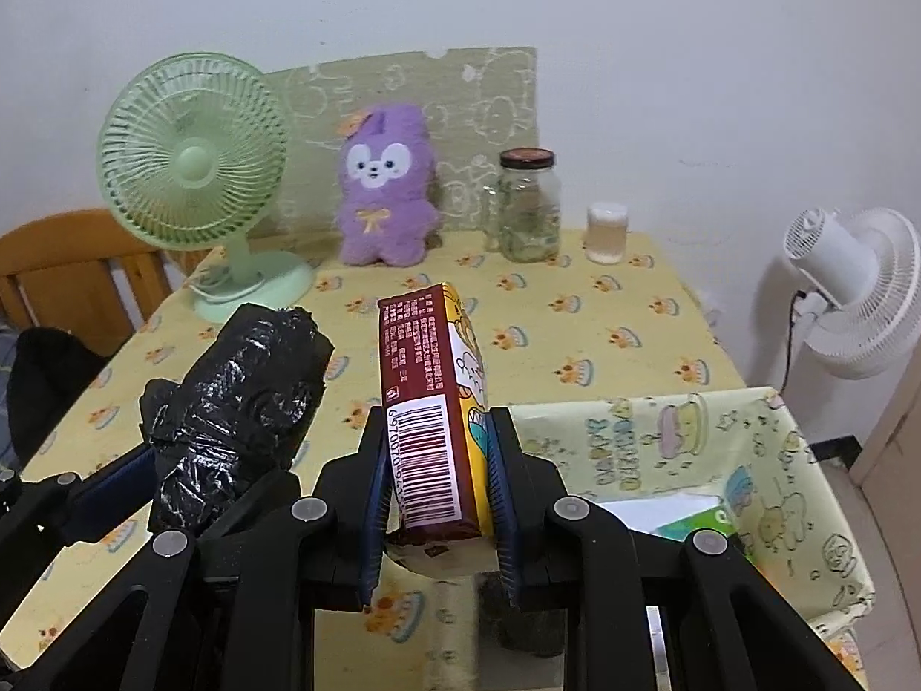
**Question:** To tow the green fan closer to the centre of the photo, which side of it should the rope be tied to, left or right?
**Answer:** Right.

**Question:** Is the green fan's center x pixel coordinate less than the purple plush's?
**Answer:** Yes.

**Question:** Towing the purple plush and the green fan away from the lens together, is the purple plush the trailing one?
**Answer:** No.

